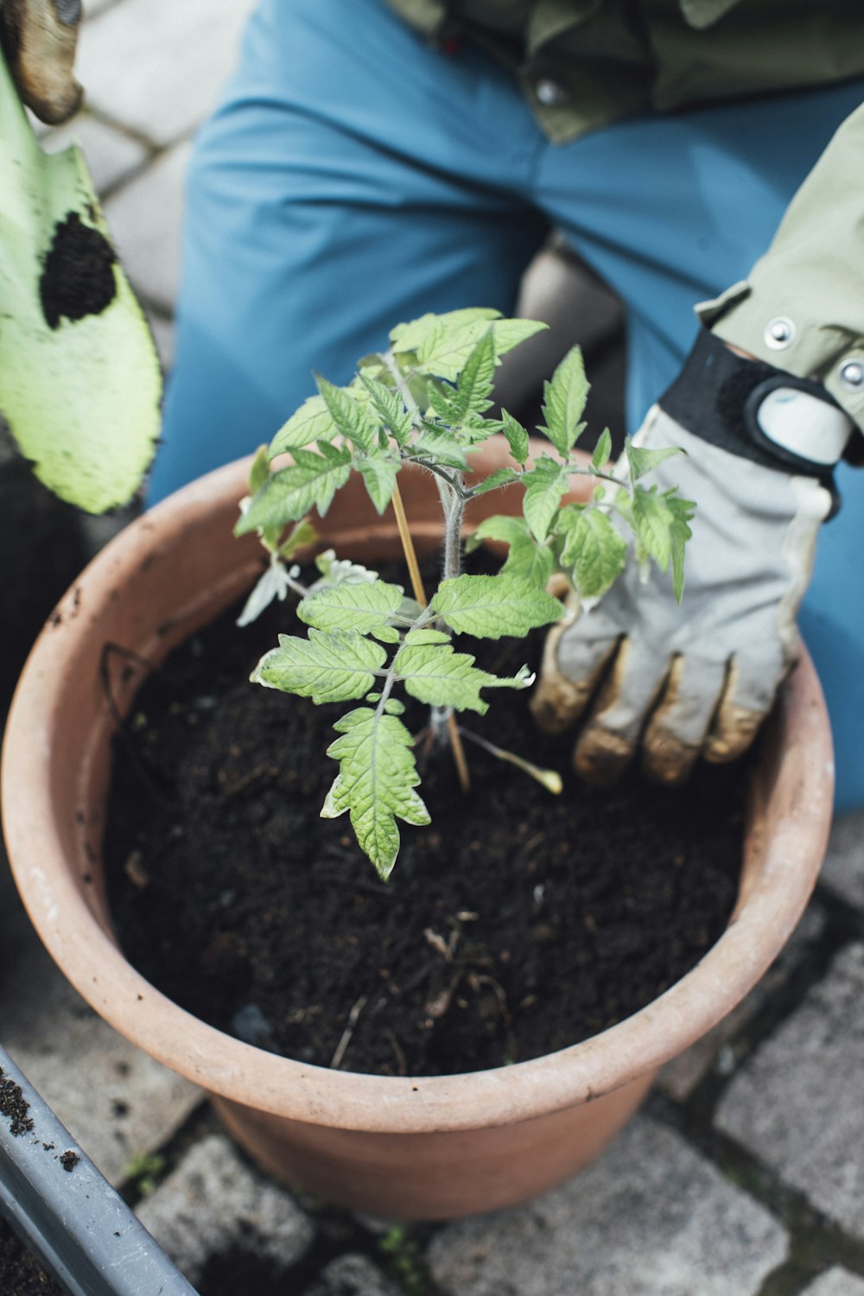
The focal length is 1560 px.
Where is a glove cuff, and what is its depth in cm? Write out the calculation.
Pixel: (737, 404)
Endpoints: (684, 365), (833, 479)
Span in the image = √((833 − 684)² + (479 − 365)²) = 188 px
Real span ≈ 8.1 cm
Distance from the camera = focal length × real span / span in the image = 1560 × 8.1 / 188 = 67.2 cm
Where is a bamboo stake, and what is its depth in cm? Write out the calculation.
Pixel: (424, 604)
Endpoints: (396, 487), (467, 790)
Span in the image = √((467 − 396)² + (790 − 487)²) = 311 px
Real span ≈ 12.6 cm
Distance from the camera = focal length × real span / span in the image = 1560 × 12.6 / 311 = 63.2 cm
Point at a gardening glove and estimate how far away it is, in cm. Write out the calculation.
Pixel: (727, 577)
Endpoints: (610, 779), (789, 375)
Span in the image = √((789 − 610)² + (779 − 375)²) = 442 px
Real span ≈ 19.3 cm
Distance from the camera = focal length × real span / span in the image = 1560 × 19.3 / 442 = 68.1 cm
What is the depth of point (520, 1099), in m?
0.589
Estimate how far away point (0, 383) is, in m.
0.525
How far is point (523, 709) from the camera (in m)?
0.741
